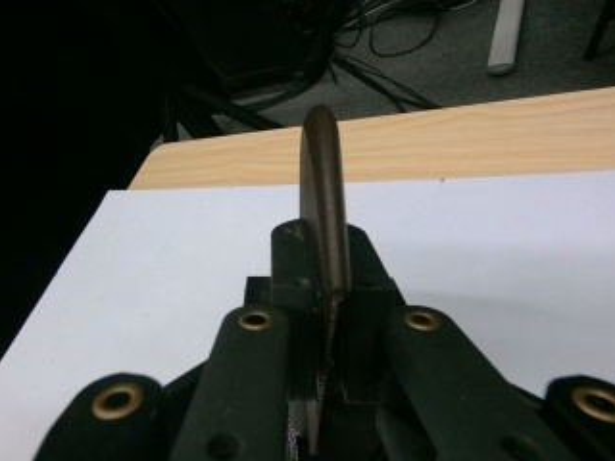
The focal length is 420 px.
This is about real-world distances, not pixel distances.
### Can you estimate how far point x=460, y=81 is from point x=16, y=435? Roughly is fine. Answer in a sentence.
The straight-line distance between point x=16, y=435 and point x=460, y=81 is 133 centimeters.

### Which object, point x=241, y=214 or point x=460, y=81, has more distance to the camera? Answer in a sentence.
Between point x=460, y=81 and point x=241, y=214, the one that lies farther from the camera is point x=460, y=81.

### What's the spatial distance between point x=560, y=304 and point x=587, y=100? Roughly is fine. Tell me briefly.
Straight-line distance, point x=560, y=304 to point x=587, y=100: 18 centimeters.

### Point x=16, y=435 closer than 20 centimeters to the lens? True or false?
false

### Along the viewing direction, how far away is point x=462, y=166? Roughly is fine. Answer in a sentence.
In camera coordinates, point x=462, y=166 has a depth of 34 centimeters.

